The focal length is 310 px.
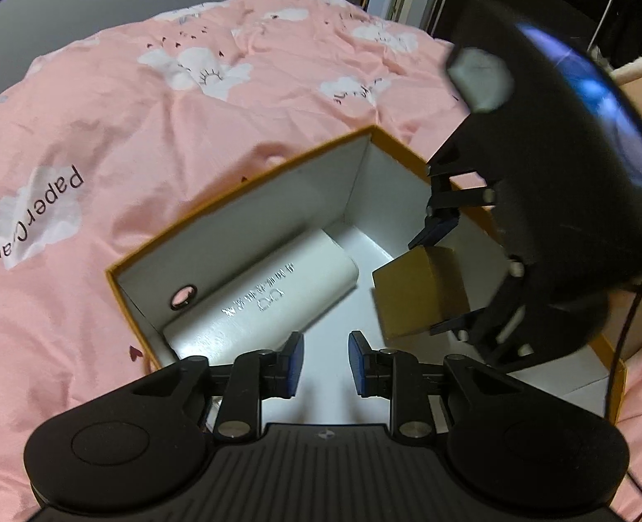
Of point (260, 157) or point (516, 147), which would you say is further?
point (260, 157)

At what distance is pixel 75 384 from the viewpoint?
0.149 metres

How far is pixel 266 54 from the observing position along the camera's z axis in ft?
1.545

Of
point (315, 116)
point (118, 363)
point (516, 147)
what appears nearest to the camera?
point (516, 147)

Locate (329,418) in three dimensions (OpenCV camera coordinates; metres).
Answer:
(0.005, 0.112, 0.201)

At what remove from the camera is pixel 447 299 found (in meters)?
0.188

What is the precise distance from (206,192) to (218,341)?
5.47 inches

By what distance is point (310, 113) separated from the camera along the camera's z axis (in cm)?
34.7

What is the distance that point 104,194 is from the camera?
0.252m

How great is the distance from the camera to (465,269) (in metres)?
0.217

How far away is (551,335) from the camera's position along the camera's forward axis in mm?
110

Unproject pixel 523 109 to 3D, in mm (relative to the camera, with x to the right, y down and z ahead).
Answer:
(79, -60, 92)

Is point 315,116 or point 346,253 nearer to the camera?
point 346,253

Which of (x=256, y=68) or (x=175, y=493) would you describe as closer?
(x=175, y=493)

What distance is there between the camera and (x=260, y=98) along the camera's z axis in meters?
0.367

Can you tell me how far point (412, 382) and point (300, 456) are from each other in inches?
1.61

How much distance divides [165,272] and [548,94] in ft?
0.657

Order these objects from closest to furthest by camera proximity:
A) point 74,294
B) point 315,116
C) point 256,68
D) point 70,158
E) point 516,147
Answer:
point 516,147 < point 74,294 < point 70,158 < point 315,116 < point 256,68

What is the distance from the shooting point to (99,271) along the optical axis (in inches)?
8.74

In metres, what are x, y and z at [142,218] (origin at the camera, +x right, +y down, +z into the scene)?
(-0.167, -0.041, 0.254)

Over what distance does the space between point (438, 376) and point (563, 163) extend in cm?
9.0

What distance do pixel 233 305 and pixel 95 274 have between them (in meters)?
0.138

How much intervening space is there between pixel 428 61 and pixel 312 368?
2.215 feet
